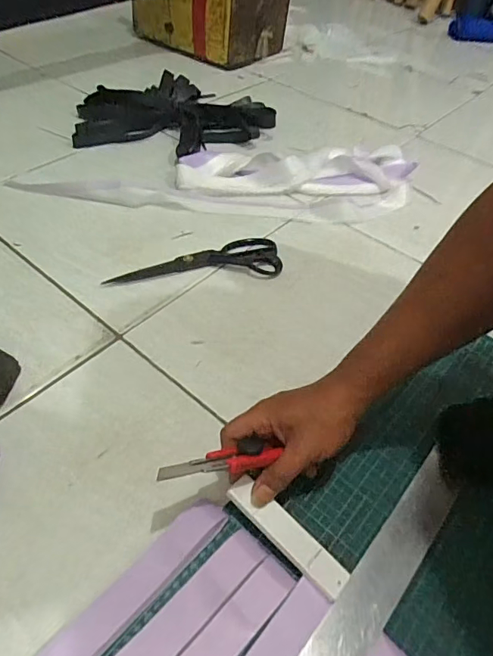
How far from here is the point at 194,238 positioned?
26.24 inches

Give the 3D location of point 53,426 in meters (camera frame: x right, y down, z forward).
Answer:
(-0.191, 0.097, 0.446)

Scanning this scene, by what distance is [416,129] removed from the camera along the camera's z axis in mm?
1014

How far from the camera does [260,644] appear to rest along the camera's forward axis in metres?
0.342

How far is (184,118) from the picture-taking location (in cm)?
87.7

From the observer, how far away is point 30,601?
0.348 meters

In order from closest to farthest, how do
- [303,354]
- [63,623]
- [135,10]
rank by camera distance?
[63,623], [303,354], [135,10]

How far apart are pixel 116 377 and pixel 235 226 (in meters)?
0.318

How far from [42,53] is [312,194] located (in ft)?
2.951

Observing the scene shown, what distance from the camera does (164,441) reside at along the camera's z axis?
0.454 metres

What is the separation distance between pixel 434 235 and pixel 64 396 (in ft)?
1.959

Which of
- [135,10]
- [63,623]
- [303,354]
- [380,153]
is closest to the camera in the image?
[63,623]

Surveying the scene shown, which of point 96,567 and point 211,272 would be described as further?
point 211,272

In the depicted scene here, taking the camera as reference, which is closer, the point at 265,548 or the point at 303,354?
the point at 265,548

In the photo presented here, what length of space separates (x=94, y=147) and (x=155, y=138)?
0.117m

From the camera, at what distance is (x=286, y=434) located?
39.2cm

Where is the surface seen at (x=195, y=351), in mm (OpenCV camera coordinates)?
(-60, 27, 532)

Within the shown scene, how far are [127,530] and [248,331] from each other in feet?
0.854

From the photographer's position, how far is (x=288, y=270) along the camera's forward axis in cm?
63.9

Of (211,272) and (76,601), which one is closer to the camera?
(76,601)

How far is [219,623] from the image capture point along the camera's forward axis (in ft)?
1.125

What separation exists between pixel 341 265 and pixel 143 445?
382mm

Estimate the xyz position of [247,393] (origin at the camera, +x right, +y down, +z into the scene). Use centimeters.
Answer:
(0.1, 7.0, 49.7)
